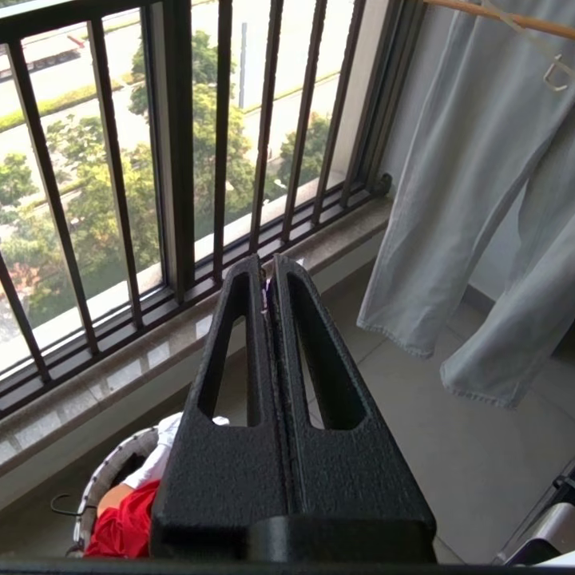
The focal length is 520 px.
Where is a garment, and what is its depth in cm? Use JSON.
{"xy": [511, 138], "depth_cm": 84.5}
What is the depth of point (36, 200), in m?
0.97
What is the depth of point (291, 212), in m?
1.50
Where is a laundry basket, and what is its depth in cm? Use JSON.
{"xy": [139, 444], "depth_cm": 117.4}
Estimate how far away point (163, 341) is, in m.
1.38
